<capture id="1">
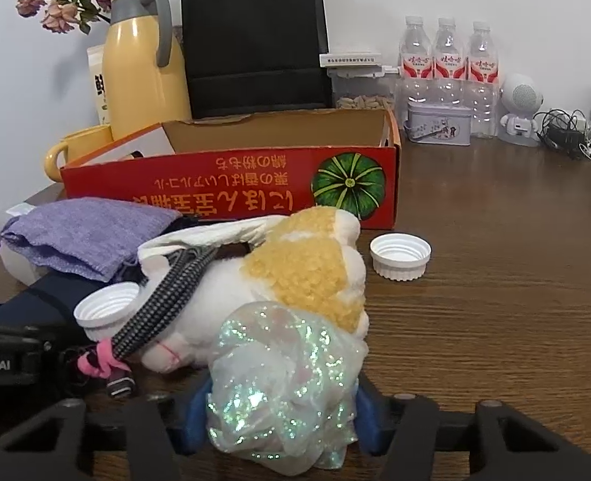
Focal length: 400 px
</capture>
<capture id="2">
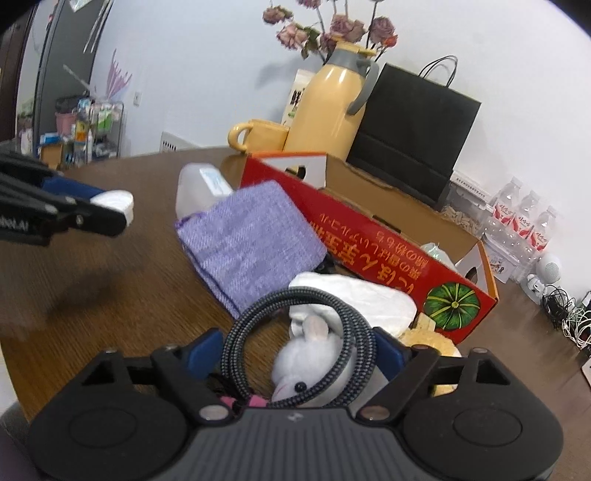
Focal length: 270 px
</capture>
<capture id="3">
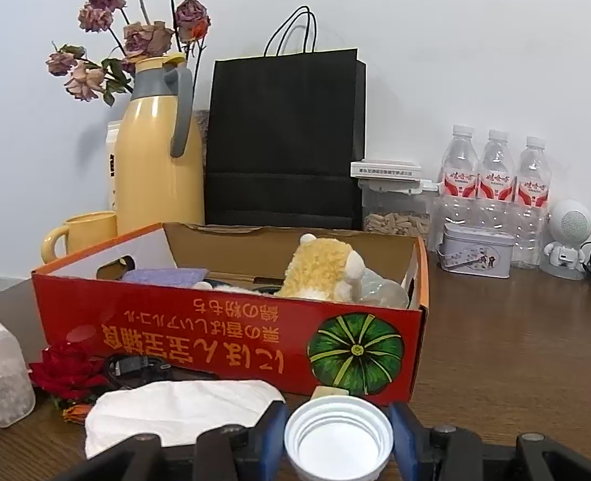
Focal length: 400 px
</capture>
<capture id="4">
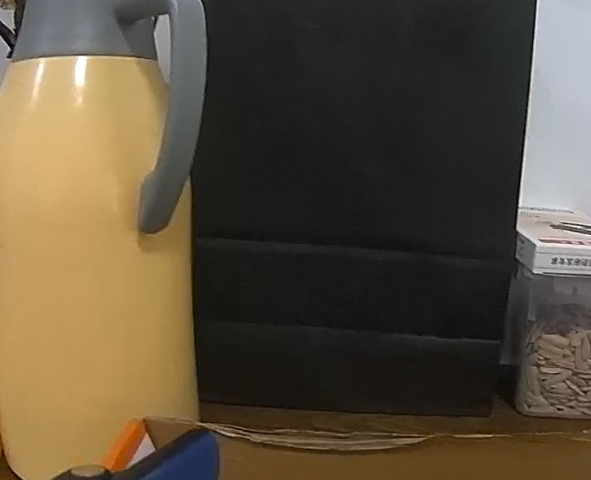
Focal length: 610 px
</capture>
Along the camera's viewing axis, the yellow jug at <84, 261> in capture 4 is 12.3 inches out.
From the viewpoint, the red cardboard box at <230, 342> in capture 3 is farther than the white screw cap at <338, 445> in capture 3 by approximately 5.8 inches.
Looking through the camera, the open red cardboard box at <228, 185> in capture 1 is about 13.1 inches away.
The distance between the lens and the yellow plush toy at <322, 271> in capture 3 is 11.2 inches.
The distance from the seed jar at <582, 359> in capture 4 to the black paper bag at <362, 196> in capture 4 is 8.3 inches.
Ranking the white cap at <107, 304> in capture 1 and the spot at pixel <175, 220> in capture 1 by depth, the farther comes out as the spot at pixel <175, 220> in capture 1.
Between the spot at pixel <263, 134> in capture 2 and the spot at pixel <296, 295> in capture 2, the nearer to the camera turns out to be the spot at pixel <296, 295> in capture 2.
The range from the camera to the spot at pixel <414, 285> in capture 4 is 17.5 inches.
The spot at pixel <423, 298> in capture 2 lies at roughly 10.4 inches from the camera.
